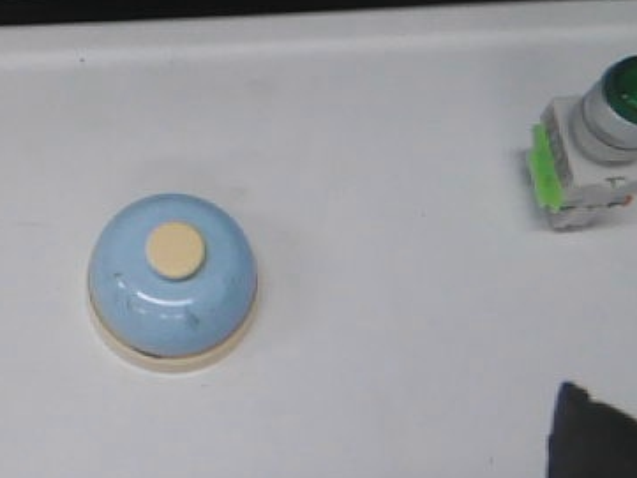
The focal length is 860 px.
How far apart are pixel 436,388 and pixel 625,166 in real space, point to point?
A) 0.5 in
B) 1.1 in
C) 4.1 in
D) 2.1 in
C
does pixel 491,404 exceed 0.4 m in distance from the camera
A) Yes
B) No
B
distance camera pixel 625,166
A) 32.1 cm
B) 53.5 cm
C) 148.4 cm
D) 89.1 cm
A
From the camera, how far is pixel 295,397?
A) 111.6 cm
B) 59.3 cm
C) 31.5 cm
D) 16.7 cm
C
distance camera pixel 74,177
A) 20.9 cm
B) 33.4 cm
B
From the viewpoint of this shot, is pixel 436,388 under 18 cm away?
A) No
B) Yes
A
